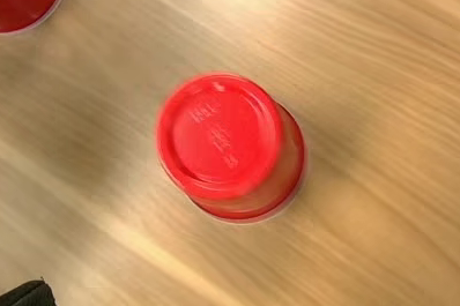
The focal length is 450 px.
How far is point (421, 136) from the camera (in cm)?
32.7
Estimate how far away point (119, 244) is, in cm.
32.6
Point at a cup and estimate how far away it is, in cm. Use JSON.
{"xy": [231, 146], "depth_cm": 21.8}
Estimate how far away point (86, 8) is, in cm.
34.9
